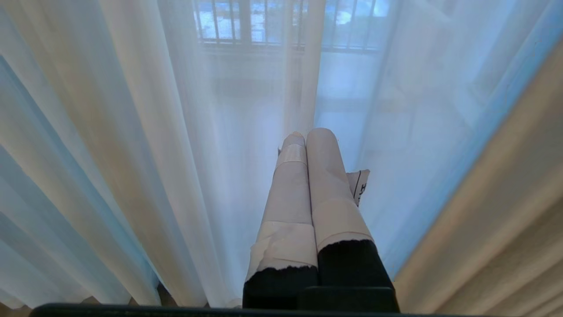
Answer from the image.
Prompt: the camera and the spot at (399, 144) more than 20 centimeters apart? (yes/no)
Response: Yes.

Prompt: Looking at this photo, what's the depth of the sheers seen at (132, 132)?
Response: 44.6 centimeters.

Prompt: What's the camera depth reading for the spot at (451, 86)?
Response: 41.1 centimeters.

